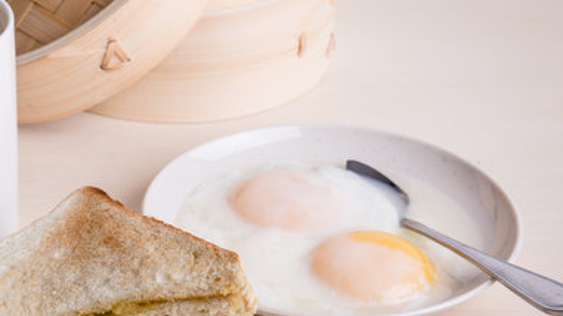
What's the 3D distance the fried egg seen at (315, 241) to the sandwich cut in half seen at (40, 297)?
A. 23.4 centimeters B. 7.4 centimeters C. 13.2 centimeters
C.

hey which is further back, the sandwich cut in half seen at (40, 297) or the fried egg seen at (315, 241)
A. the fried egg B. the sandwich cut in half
A.

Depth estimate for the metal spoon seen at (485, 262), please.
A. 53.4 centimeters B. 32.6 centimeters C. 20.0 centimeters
A.

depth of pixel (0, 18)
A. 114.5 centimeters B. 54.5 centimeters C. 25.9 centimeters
B.

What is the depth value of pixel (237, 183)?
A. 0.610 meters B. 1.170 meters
A.

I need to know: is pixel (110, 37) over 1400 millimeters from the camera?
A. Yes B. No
B.

